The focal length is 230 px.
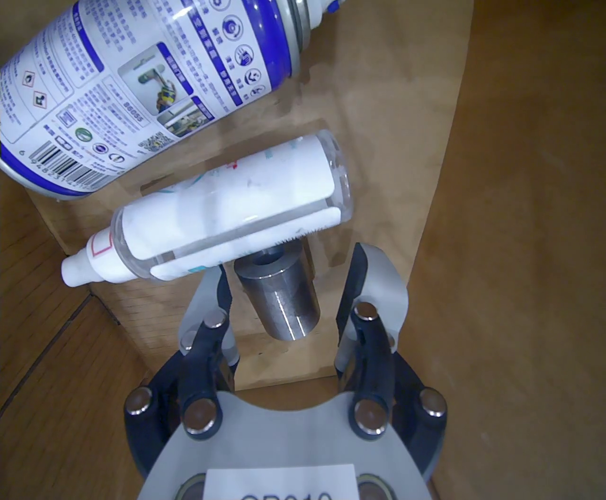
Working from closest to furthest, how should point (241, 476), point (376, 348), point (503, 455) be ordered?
point (241, 476), point (376, 348), point (503, 455)

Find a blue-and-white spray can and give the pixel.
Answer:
[142,80]

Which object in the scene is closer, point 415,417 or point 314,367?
point 415,417

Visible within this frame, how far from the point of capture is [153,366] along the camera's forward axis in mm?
192

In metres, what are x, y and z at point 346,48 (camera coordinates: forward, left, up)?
(0.093, -0.021, 0.086)

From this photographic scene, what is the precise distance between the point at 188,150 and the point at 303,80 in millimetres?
63

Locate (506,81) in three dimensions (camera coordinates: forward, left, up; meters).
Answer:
(0.086, -0.088, 0.070)

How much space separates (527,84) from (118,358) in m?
0.28

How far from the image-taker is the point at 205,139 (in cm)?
10.8

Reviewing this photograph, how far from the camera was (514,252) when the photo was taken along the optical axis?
0.315ft

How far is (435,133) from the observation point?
0.12 metres

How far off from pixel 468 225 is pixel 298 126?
0.336 ft

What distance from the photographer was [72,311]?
0.13m

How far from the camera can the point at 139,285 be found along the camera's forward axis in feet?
0.48

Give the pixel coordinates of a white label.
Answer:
(227, 208)

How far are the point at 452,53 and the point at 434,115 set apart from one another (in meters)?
0.03

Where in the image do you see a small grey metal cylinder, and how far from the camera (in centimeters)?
[279,303], 11.6 centimeters

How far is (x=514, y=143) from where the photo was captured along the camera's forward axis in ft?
0.29

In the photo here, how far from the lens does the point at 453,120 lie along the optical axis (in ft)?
0.38

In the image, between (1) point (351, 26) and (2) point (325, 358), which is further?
(2) point (325, 358)
